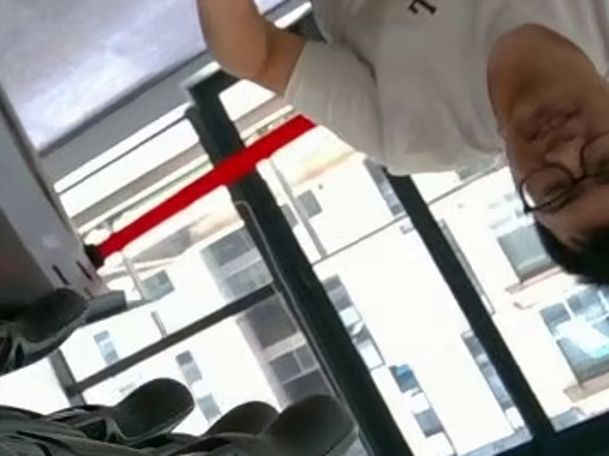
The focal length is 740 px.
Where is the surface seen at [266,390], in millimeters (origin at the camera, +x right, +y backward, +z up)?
(-198, -3673, -800)

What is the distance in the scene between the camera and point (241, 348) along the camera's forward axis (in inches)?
145.49

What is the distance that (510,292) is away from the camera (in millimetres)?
3496

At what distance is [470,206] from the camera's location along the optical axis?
3.540 m

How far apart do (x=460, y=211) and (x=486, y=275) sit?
0.303m

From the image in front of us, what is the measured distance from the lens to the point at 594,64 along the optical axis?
0.914m

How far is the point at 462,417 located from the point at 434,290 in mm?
572

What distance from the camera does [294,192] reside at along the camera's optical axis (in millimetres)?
3659

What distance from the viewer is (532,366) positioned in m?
3.454

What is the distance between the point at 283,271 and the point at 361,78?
2614 mm

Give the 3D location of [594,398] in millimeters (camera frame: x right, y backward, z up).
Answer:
(1187, -3404, -722)

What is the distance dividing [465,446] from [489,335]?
50.8cm

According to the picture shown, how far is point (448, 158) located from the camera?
100.4 cm

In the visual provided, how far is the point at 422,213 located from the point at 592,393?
1026 mm

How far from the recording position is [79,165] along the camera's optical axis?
130.86 inches

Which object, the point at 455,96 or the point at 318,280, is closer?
the point at 455,96

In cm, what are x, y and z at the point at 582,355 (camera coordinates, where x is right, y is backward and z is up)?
(114.8, -343.4, -54.7)

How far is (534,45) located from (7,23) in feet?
5.661

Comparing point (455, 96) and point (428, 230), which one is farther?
point (428, 230)

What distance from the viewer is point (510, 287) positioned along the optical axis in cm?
349.8
